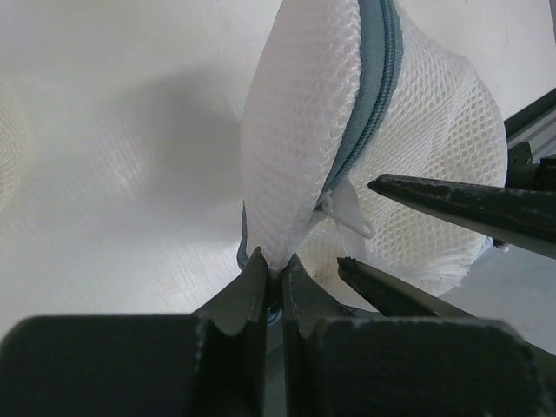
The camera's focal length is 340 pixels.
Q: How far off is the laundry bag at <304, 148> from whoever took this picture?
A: Its depth is about 10.4 centimetres.
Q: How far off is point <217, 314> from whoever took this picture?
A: Its depth is about 7.7 centimetres.
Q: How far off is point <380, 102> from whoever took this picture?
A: Its depth is about 10.1 centimetres.
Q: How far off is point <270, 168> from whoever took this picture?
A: Its depth is about 12.1 centimetres.
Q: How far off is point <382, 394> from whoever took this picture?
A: Its depth is about 2.9 centimetres.
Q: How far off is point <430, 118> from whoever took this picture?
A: Its depth is about 13.9 centimetres.
